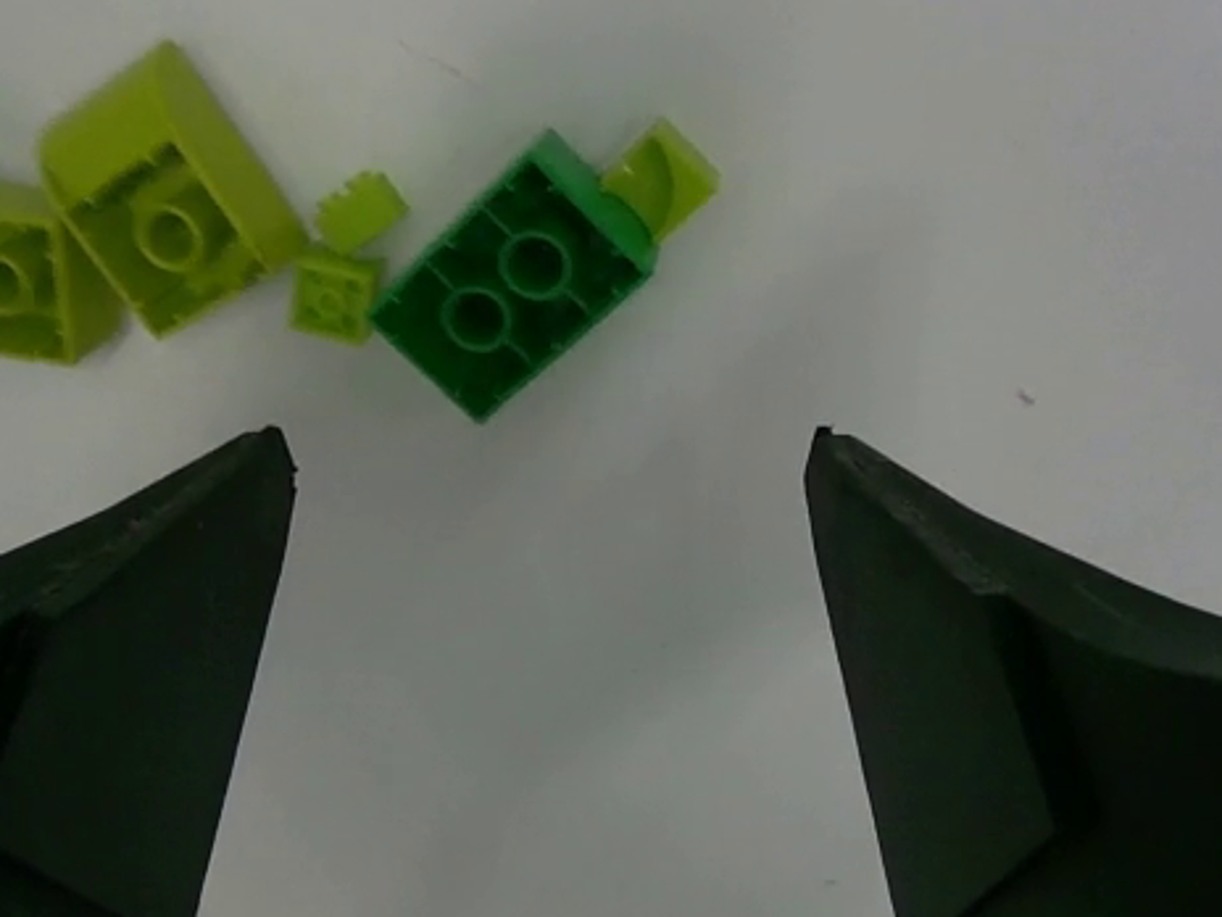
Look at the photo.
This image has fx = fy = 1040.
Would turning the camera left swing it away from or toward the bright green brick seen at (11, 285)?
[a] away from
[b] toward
[b]
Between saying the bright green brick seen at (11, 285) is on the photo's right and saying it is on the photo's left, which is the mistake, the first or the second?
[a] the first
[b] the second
[a]
